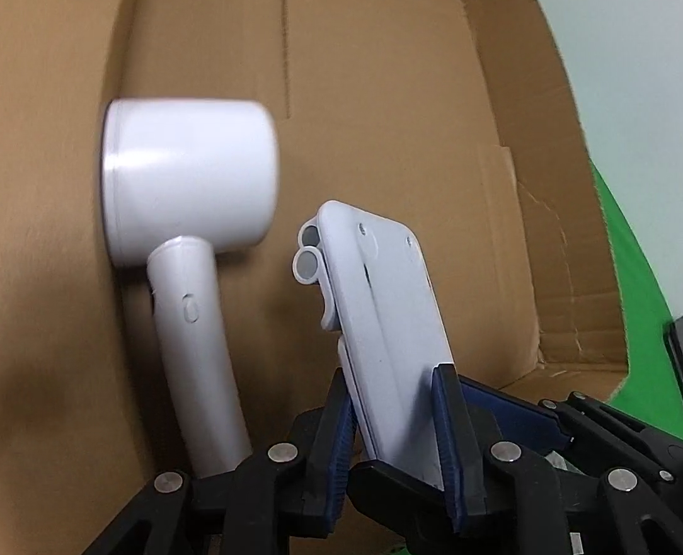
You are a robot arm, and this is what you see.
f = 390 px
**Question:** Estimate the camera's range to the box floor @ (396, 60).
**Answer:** Depth: 22.0 cm.

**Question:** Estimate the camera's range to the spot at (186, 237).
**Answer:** Depth: 11.6 cm.

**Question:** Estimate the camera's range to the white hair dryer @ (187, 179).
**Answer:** Depth: 10.8 cm.

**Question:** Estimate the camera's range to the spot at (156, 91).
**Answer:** Depth: 15.0 cm.

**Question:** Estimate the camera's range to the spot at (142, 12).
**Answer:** Depth: 14.7 cm.

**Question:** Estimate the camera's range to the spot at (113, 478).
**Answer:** Depth: 7.6 cm.

